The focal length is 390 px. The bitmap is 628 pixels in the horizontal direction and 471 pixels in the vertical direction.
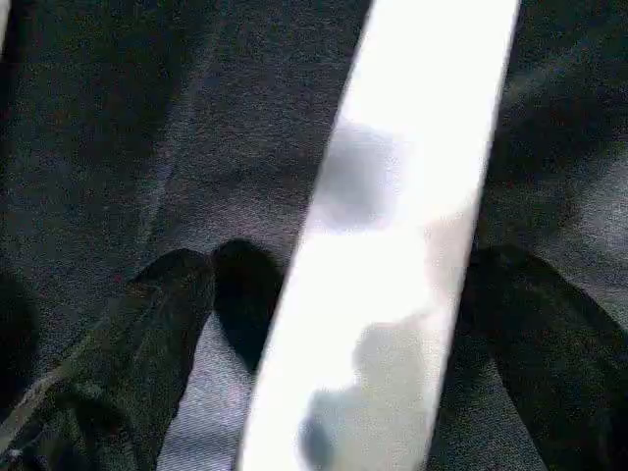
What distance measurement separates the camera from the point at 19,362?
11.8 centimetres

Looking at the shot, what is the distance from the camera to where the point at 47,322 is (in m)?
0.118

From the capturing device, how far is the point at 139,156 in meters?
0.121

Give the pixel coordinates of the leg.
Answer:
(392, 246)

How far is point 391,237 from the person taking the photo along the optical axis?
2.98 inches

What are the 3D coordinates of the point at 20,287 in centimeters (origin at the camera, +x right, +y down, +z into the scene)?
(-9.0, 1.7, 12.0)

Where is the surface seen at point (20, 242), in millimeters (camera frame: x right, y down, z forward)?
(-91, 3, 121)

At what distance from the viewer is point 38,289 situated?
119mm

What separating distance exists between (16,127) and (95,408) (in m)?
0.114

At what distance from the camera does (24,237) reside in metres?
0.121

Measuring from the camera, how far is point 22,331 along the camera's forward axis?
11.9 cm

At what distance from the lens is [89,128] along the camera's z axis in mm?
123
